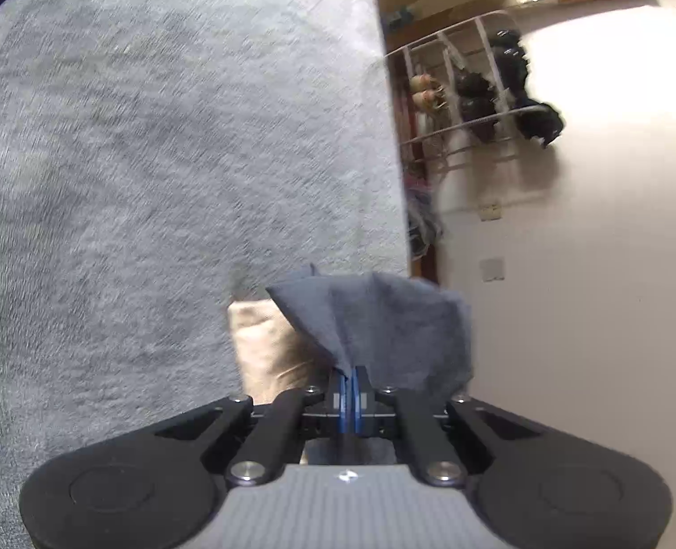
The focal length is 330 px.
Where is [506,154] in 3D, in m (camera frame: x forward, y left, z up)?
(1.021, -0.594, 0.437)

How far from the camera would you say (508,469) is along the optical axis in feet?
0.18

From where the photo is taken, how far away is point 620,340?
0.80 m

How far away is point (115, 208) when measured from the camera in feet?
0.35

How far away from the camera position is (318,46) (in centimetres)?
19.8

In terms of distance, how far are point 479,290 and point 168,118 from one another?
47.76 inches

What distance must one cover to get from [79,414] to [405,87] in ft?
4.24

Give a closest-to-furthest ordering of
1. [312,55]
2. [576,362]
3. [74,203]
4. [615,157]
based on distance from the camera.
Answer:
1. [74,203]
2. [312,55]
3. [615,157]
4. [576,362]

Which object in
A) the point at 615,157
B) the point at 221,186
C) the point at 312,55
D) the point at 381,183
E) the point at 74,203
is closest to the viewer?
the point at 74,203

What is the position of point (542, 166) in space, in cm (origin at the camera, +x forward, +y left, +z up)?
(93.4, -69.3, 38.2)

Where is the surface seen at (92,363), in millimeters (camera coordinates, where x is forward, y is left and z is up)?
(93, 90, -31)

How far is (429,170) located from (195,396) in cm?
128.3

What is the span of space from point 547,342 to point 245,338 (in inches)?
46.27

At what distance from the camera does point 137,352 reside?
107 millimetres

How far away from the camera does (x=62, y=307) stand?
0.286 ft

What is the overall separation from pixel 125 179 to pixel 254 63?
0.10 metres

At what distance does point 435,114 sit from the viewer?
3.326ft

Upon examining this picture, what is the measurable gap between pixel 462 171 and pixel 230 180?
3.871 ft

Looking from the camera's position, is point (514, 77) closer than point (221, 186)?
No

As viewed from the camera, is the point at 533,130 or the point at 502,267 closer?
the point at 533,130

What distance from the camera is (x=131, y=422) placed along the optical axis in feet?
0.33

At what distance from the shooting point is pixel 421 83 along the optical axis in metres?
0.96

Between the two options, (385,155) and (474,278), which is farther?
(474,278)
